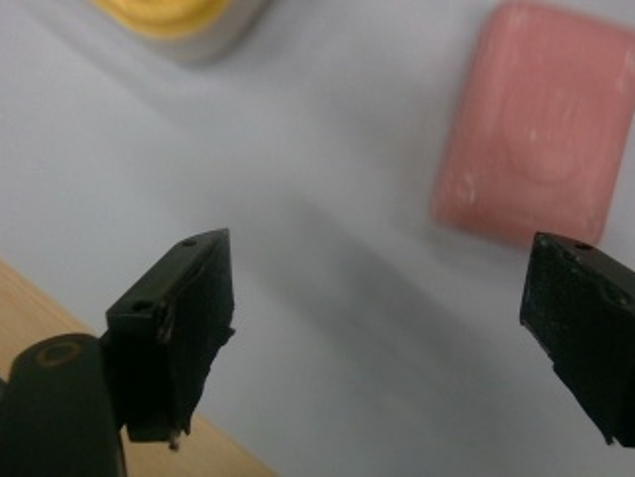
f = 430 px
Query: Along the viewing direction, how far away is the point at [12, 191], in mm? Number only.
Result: 167
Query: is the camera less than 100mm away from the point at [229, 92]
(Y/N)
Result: N
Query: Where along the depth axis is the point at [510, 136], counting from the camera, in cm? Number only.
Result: 13.3
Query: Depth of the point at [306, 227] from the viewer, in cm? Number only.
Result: 16.3
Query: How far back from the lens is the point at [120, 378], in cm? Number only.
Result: 6.8
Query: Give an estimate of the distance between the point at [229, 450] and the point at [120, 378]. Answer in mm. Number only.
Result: 108
